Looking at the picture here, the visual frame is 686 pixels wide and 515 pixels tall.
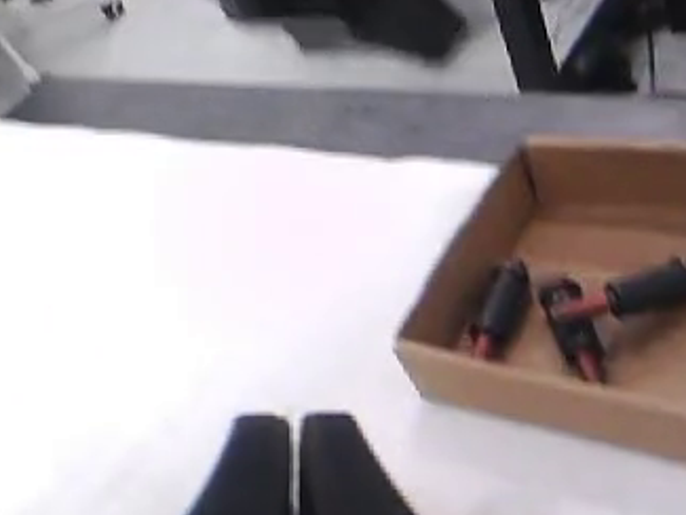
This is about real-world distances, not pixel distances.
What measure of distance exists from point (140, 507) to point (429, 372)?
15.4cm

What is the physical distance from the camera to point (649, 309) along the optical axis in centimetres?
47.1

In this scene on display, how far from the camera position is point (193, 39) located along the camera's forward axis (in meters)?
2.501

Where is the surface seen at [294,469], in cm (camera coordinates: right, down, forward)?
(-0.5, 2.1, 10.4)

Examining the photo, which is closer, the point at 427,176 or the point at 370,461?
the point at 370,461

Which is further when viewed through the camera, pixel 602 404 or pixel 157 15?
pixel 157 15

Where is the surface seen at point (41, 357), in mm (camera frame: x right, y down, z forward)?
(-179, 59, 609)

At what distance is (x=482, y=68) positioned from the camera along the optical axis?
77.68 inches

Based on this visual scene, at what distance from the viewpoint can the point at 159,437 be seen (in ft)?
1.735

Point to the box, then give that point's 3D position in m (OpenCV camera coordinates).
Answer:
(566,402), at (0.090, 0.058, 0.430)

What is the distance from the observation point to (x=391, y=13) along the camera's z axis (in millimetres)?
334

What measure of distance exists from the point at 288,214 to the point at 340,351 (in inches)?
5.17

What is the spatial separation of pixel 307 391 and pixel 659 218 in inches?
7.69

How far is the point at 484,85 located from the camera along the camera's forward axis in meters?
1.930

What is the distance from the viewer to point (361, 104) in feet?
2.313

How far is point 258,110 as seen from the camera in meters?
0.744

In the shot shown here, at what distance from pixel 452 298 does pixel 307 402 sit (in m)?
0.088

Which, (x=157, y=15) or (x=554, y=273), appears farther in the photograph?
(x=157, y=15)
